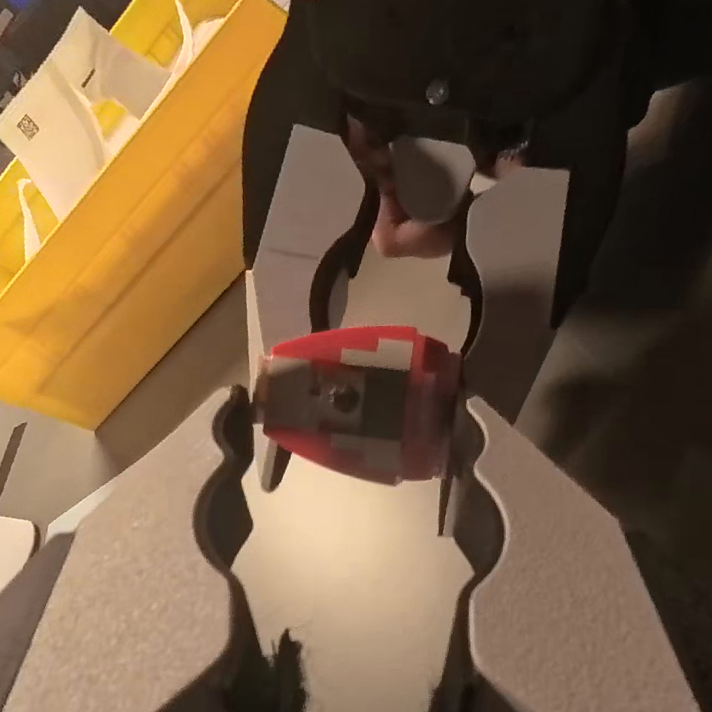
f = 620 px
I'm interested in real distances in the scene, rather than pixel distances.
### Between the spot at [319, 256] and the spot at [575, 177], what's the distance?
approx. 7.0 cm

### Please report the distance between the lens and the spot at [400, 703].
approx. 18.2 cm

### Next, the distance between the spot at [324, 545] and the spot at [108, 333].
approx. 23.3 cm

### Where along the depth axis is the spot at [575, 177], counting from the camera?
approx. 17.1 cm

### The spot at [670, 337] from the spot at [400, 703], distance?
approx. 14.7 cm

### distance camera the spot at [324, 545]
approx. 24.1 cm

### In this picture, how far from the camera is the spot at [319, 256]?
approx. 17.8 cm

### What's the depth to the spot at [670, 337]?
approx. 20.4 cm

